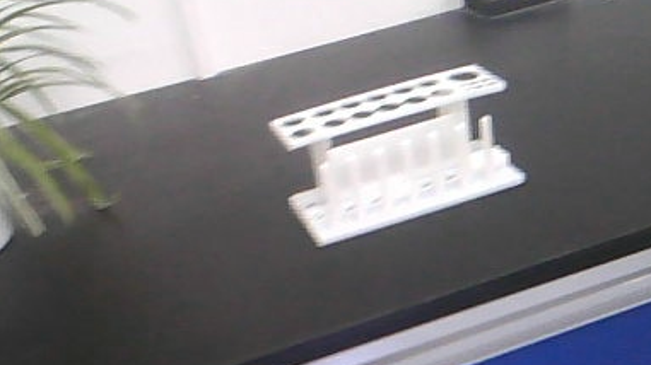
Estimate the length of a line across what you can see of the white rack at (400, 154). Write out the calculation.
Physical size ≈ 13.1 cm
Edge pixels: (381, 88), (419, 216)
Apparent size = sqrt((419 - 381)^2 + (216 - 88)^2) = 134 px
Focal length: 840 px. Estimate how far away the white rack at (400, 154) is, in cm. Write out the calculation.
Distance from the camera = focal length * physical size / apparent size = 840 * 13.1 / 134 = 82.1 cm
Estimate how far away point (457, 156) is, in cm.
83.0
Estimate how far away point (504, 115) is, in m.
0.966
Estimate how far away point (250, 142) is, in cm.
102.2
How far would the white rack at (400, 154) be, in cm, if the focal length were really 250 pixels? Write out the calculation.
Distance from the camera = focal length * physical size / apparent size = 250 * 13.1 / 134 = 24.4 cm
